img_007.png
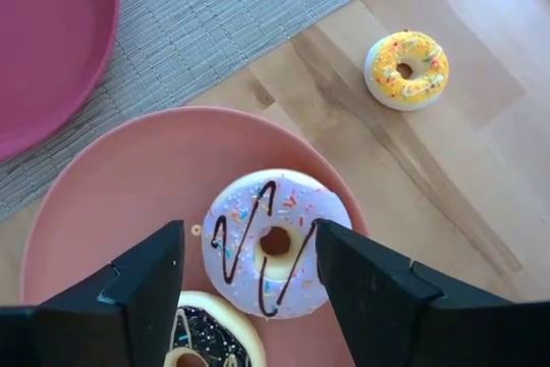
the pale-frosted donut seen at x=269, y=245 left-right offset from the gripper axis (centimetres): 1.2 right
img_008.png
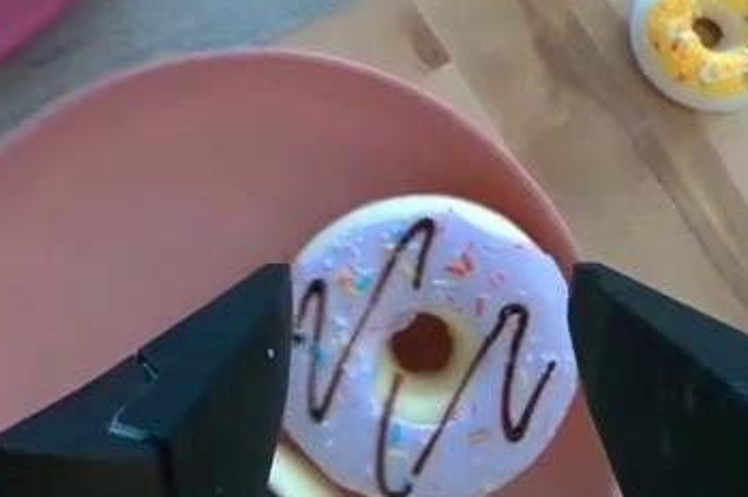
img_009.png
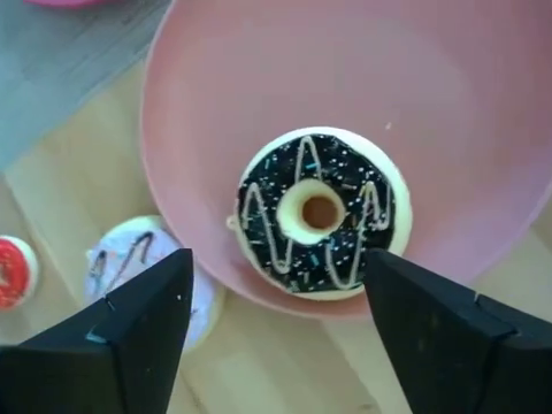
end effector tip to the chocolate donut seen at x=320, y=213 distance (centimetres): 7.7
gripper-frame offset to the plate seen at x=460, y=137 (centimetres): 9.0 right, 2.4 up and 8.5 forward
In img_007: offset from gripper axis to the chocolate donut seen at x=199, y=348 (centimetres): 2.6 left and 8.5 down
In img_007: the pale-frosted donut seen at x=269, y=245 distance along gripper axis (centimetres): 6.5
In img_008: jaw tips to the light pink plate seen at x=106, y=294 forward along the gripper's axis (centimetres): 8.0
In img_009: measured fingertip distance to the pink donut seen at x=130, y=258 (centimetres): 12.7
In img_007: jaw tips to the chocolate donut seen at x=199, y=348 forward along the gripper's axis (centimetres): 3.5
